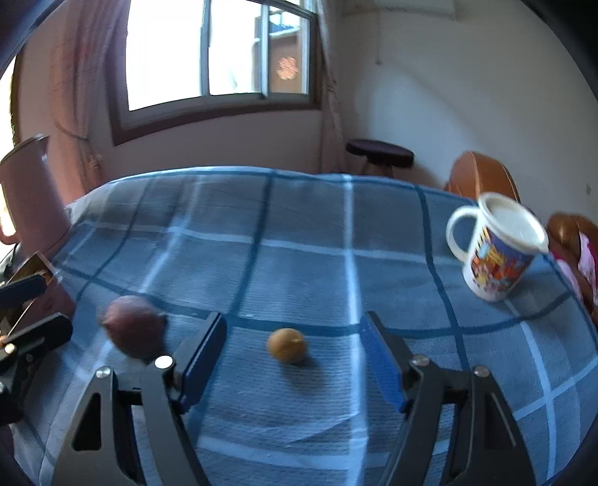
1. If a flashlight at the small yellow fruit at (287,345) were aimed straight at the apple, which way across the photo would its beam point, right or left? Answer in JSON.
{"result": "left"}
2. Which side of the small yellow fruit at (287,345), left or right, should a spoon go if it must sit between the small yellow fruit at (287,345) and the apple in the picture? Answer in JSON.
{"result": "left"}
